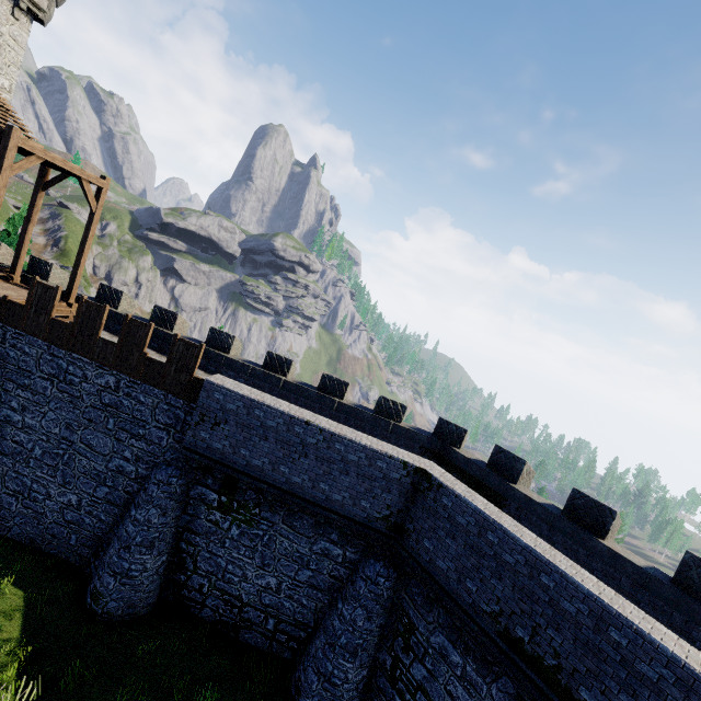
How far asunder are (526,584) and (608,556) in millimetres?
4103

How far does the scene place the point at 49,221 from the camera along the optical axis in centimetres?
6850

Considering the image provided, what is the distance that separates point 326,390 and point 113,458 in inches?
345

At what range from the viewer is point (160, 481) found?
12641mm

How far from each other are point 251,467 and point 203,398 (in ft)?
9.71

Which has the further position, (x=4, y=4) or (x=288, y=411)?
(x=4, y=4)

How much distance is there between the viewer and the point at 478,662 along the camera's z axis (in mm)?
9492

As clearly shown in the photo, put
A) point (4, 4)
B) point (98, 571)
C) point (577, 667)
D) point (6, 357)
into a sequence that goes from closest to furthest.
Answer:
point (577, 667) → point (98, 571) → point (6, 357) → point (4, 4)

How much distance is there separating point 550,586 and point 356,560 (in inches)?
254

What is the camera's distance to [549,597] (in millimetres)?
8367

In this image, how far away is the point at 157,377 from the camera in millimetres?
12953

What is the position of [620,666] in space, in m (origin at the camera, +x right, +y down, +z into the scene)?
(5.57, 6.52, 7.23)

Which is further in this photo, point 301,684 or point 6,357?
point 6,357

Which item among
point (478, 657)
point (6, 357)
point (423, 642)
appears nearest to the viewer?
point (478, 657)

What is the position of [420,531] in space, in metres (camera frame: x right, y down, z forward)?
(2.23, 5.81, 11.23)

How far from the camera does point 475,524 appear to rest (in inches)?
393

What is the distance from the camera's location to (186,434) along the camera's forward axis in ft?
41.0

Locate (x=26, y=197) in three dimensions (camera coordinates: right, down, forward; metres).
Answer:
(-67.76, -31.99, 73.38)

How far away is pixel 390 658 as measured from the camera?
37.9ft

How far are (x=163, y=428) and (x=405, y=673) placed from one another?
454 inches

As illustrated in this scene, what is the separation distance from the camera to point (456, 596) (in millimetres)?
9930

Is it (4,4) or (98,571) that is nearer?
(98,571)

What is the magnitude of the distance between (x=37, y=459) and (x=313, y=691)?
43.1 feet
